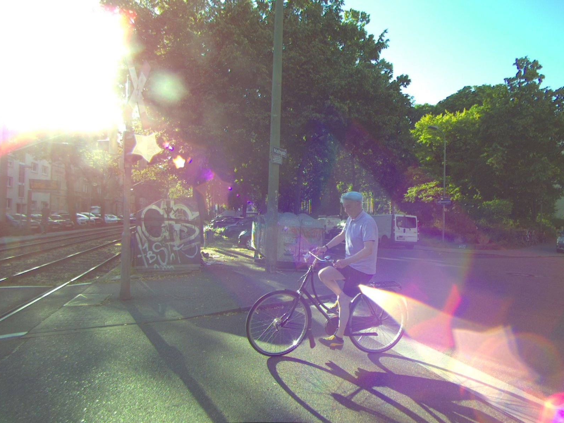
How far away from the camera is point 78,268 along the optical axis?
10.4 m

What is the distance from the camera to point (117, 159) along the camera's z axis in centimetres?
592

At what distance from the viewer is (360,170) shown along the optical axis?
31.2 meters

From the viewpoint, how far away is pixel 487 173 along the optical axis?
2913 cm

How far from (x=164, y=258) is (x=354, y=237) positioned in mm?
6083

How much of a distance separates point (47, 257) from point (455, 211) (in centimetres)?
2593

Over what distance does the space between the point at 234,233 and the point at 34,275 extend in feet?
37.7

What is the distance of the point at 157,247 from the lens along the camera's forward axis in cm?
870

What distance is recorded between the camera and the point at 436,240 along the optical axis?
71.4ft

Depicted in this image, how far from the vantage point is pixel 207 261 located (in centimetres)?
1051

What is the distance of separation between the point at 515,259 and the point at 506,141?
688 inches

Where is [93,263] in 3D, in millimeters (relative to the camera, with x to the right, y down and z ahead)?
(-6301, 1656, 11365)

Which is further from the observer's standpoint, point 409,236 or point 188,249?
point 409,236

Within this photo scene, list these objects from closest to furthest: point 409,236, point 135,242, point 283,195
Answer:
point 135,242, point 409,236, point 283,195

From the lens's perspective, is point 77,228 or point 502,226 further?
point 77,228

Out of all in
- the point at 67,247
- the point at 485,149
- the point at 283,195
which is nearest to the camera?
the point at 67,247

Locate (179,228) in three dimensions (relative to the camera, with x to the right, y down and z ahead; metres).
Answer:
(-2.65, 0.43, 8.83)

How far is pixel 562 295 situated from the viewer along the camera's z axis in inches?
291

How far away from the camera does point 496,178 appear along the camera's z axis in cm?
2673

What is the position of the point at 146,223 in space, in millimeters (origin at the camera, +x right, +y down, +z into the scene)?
(-3420, 293, 8591)

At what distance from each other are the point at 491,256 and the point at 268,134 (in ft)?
38.8

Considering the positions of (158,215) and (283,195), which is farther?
(283,195)

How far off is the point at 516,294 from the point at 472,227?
54.5 feet
